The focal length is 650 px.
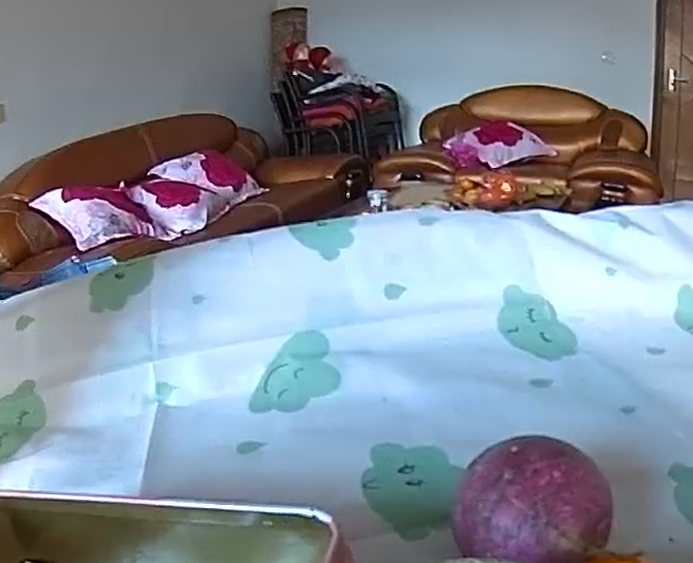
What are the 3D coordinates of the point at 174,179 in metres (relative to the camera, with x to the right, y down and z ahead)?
(-0.793, -0.501, 2.907)

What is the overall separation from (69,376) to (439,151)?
340.6cm

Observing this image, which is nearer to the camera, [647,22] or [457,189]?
[457,189]

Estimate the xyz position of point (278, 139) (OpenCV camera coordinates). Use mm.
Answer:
(-492, -996, 4433)

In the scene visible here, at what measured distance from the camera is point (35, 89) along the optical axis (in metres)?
2.724

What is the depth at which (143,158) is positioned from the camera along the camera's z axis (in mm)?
3014

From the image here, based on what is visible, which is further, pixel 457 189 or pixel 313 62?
pixel 313 62

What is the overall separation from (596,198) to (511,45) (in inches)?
58.48

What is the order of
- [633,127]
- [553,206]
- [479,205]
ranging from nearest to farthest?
[479,205]
[553,206]
[633,127]

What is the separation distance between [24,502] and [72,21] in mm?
3307

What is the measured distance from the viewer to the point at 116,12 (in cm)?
315.2

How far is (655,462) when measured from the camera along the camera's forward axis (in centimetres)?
24.5

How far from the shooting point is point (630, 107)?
386.0 cm

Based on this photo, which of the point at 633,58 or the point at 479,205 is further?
the point at 633,58

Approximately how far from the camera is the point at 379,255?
0.411 m

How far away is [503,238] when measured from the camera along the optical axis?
1.371 feet

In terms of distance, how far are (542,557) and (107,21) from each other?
3565 millimetres

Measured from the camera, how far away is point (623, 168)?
10.472 feet

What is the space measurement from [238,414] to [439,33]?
4287mm

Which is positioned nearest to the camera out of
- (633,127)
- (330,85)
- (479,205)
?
(479,205)

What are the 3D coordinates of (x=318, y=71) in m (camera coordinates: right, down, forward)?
(-0.235, -1.424, 4.207)

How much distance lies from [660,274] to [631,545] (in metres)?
0.254

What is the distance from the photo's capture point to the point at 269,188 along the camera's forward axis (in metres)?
3.391
